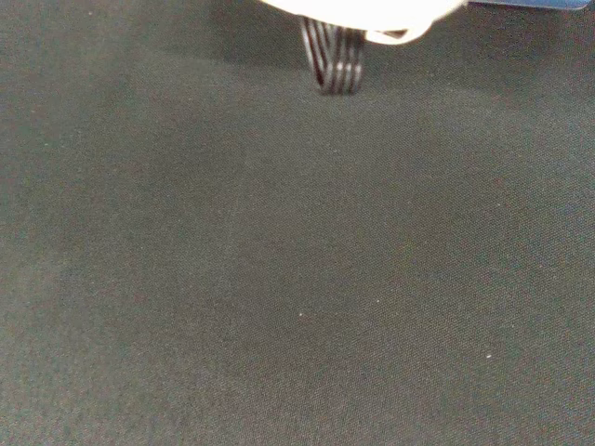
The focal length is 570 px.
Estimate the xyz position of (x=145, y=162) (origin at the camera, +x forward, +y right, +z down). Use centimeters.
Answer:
(24.4, -6.6, -2.6)

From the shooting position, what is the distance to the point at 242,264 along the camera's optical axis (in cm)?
22.8

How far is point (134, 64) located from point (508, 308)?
0.613 feet

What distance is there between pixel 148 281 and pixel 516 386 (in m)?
0.146

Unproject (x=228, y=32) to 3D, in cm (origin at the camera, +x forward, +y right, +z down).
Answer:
(25.1, -3.2, -8.5)

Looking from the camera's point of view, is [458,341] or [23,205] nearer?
[458,341]

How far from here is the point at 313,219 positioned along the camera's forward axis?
0.749ft

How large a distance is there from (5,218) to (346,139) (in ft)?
0.492

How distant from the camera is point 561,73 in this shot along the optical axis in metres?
0.227

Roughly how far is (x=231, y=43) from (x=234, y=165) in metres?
0.056

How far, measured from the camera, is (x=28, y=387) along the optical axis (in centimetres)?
22.9

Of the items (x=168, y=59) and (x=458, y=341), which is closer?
(x=458, y=341)

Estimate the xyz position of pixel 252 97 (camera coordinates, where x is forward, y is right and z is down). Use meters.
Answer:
(0.243, -0.020, -0.054)

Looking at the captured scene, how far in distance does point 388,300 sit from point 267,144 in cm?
8.1

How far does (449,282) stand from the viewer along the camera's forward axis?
216 mm

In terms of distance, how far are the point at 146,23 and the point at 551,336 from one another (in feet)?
0.698

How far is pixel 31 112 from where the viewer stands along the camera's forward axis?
256mm

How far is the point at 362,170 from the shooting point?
0.230 m

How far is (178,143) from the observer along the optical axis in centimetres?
24.3

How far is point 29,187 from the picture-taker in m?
0.248

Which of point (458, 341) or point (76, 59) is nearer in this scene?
point (458, 341)
